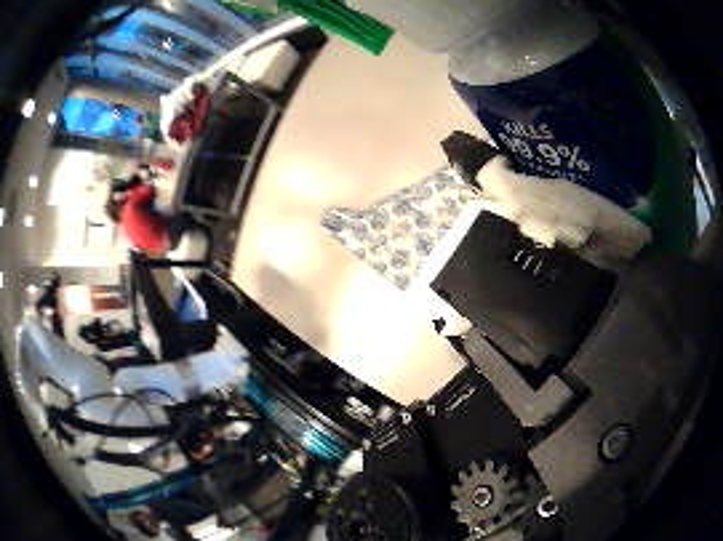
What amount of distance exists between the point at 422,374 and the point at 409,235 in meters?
0.24

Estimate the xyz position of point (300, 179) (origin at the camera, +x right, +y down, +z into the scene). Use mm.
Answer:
(-141, -209, 432)

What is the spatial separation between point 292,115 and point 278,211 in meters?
0.28

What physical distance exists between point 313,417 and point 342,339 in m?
0.19

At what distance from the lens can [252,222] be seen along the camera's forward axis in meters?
0.50

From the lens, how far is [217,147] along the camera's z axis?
1.72 meters

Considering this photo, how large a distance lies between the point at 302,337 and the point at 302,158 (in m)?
0.42

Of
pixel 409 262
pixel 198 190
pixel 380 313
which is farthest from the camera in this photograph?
pixel 198 190

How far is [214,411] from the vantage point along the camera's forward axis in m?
0.46

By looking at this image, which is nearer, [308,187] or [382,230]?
[382,230]

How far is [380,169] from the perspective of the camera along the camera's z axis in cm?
35.4

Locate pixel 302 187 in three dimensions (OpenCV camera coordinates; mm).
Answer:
(-133, -187, 429)

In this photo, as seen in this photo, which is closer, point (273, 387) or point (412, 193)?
point (412, 193)

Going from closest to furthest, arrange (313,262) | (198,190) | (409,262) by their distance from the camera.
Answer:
(409,262) → (313,262) → (198,190)

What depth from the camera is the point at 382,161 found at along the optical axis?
0.35 metres

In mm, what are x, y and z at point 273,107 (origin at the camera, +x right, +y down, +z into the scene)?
(-632, -1167, 1122)

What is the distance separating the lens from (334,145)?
39.3 cm

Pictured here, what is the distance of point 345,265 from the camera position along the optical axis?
1.281ft

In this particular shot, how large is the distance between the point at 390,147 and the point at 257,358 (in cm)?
54.9

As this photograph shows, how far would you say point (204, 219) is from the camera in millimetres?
1634

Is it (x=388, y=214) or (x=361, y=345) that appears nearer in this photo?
(x=388, y=214)

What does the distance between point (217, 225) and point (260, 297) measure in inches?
64.92

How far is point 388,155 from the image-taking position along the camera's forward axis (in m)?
0.35
